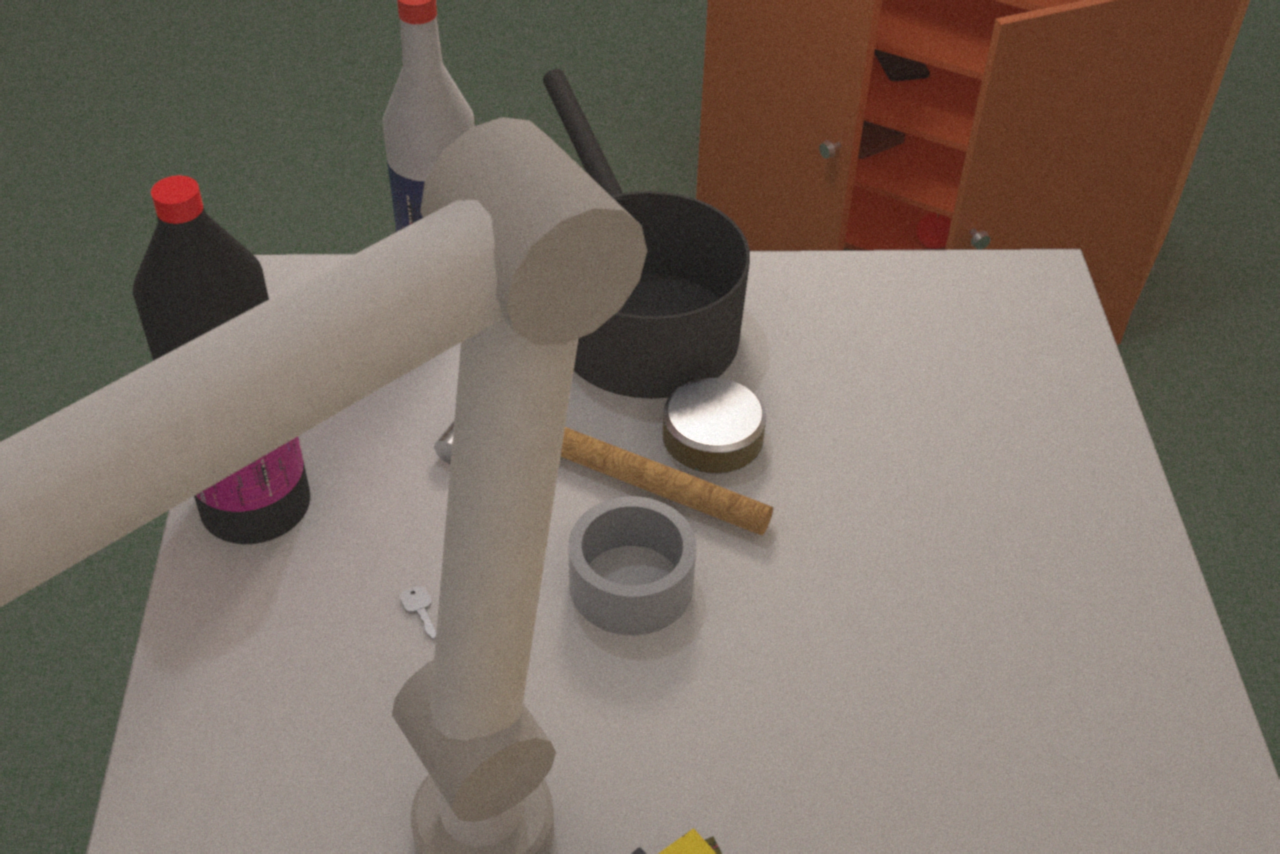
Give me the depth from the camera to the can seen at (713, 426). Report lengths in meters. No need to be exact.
1.2m

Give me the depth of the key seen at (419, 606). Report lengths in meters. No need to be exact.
1.1m

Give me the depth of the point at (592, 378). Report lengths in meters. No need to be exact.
1.3m

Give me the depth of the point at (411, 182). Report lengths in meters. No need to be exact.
1.2m

